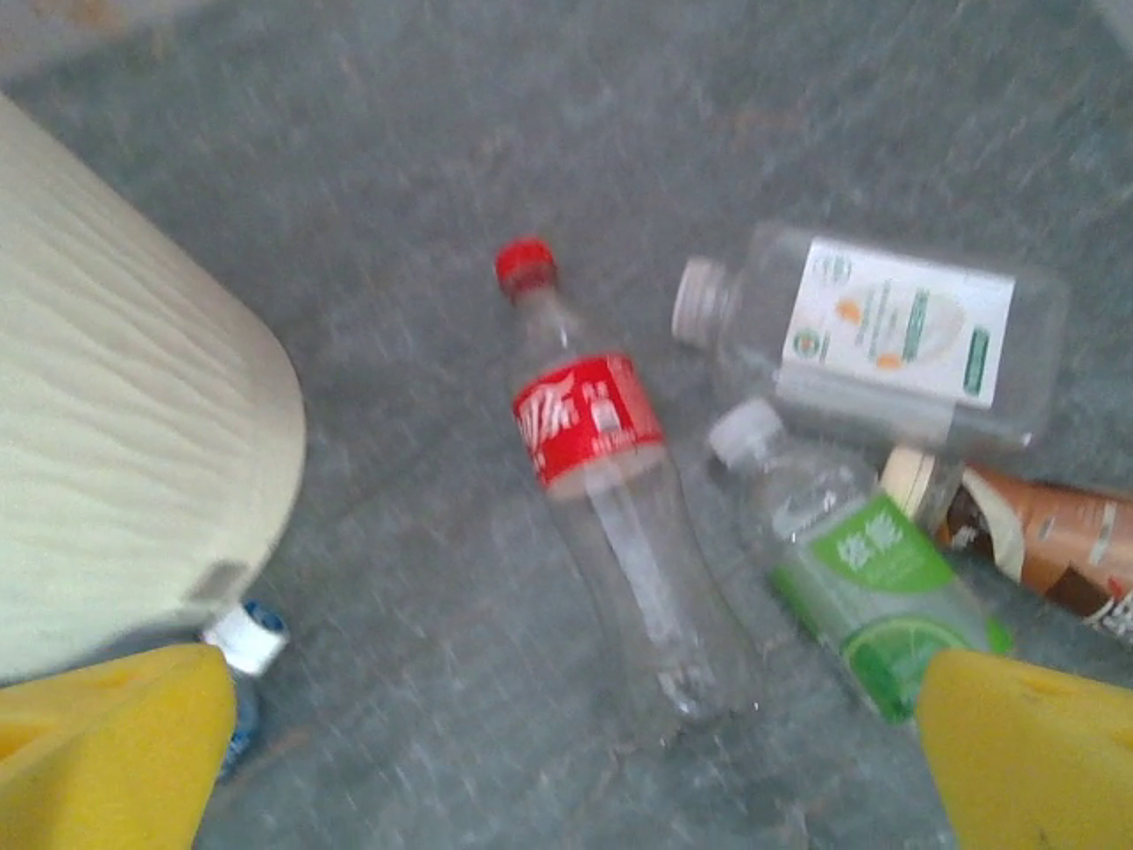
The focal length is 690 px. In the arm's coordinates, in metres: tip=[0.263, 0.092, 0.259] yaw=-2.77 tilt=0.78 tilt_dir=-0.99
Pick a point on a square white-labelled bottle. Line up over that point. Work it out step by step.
Square white-labelled bottle: at (894, 339)
Where the gripper would land: (672, 651)
Gap right in the picture ≈ 0.102 m
Gap up in the picture ≈ 0.129 m
Picture right, in the arm's axes = (cos(yaw), sin(yaw)) = (cos(-2.77), sin(-2.77)) = (-0.932, -0.363)
Picture up, in the arm's axes = (-sin(yaw), cos(yaw)) = (0.363, -0.932)
Move = gap right · picture right + gap up · picture up = 0.102 · (-0.932, -0.363) + 0.129 · (0.363, -0.932) = (-0.048, -0.157) m
New position = tip + move = (0.263, 0.092) + (-0.048, -0.157) = (0.215, -0.065) m
Length of the move = √((-0.048)² + (-0.157)²) = 0.164 m
Lined up before the move (within 0.02 m)? 0.164 ≥ 0.02, so no
